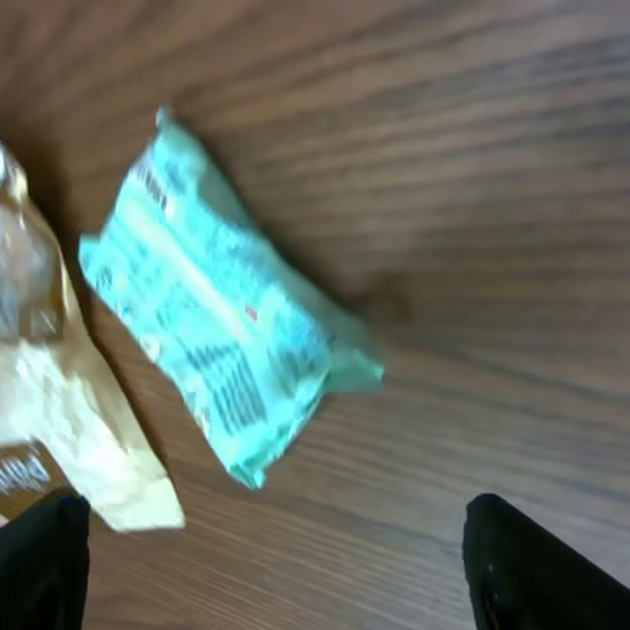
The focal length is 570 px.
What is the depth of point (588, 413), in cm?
16.9
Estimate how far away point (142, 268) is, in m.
0.20
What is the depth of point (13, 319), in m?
0.24
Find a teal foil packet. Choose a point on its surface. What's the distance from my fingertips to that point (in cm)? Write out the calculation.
Where the fingertips would meet: at (289, 521), depth ≈ 9.5 cm
Teal foil packet: at (251, 340), depth ≈ 19.0 cm
Ahead = object depth - fingertip depth = 19.0 - 9.5 = 9.5 cm
Right of the fingertips ≈ -1.3 cm
Down from the fingertips ≈ -2.6 cm
Total distance = √(ahead² + right² + down²) = √(9.5² + (-1.3)² + (-2.6)²) = 9.9 cm
